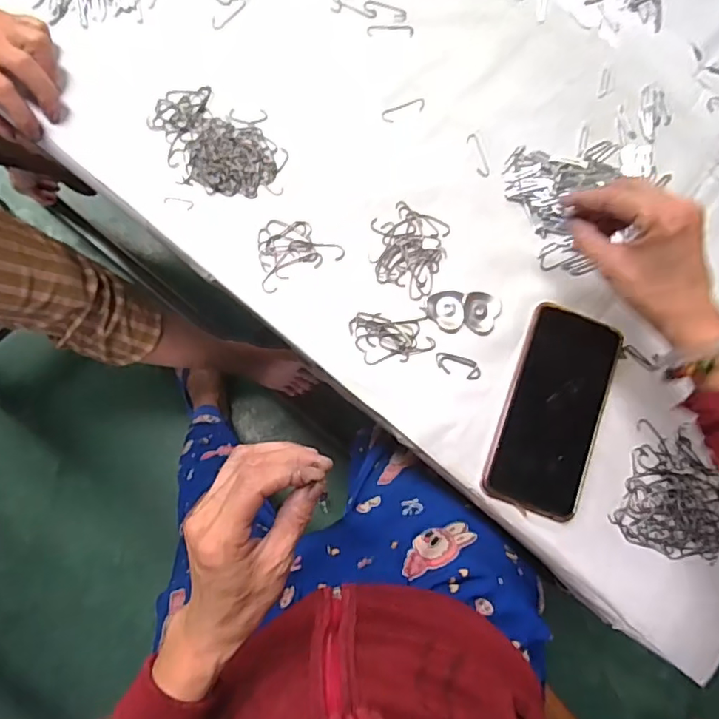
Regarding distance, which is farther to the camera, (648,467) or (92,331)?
(92,331)

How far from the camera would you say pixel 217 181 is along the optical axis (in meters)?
0.47

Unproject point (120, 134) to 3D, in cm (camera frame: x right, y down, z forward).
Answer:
(-20.1, -18.8, 47.6)

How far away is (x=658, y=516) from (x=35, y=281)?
714 mm

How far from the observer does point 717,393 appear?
352 millimetres

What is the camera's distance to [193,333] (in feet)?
3.21

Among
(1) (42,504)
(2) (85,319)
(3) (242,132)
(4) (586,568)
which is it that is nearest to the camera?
(4) (586,568)

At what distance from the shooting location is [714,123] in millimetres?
528

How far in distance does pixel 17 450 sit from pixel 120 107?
2.978 feet

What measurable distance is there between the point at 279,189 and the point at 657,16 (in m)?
0.40

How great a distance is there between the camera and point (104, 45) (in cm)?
49.3

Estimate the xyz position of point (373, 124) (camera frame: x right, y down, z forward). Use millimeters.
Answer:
(13, -205, 499)

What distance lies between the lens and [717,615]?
1.433 ft

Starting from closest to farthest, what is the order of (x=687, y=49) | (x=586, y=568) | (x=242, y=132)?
(x=586, y=568) < (x=242, y=132) < (x=687, y=49)

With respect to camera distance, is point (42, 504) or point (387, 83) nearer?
point (387, 83)

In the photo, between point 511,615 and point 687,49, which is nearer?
point 511,615

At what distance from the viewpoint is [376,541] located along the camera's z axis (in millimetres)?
505

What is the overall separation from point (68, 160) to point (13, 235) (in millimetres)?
248

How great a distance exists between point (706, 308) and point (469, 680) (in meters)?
0.29

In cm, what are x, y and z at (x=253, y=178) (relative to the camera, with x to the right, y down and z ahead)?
(-9.0, -15.1, 47.6)

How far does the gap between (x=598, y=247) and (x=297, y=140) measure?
10.51 inches

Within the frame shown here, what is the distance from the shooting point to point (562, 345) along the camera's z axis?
1.516 feet

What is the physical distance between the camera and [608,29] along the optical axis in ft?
1.77
